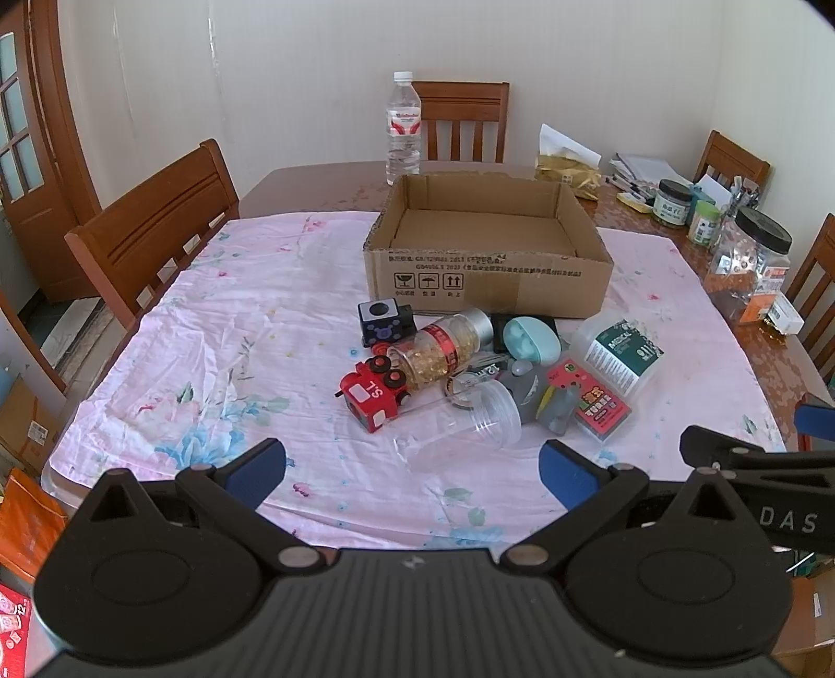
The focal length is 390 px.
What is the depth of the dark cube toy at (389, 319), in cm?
34.7
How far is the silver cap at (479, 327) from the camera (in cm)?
36.1
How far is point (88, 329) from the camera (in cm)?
152.7
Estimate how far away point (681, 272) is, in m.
0.473
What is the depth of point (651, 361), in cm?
29.7
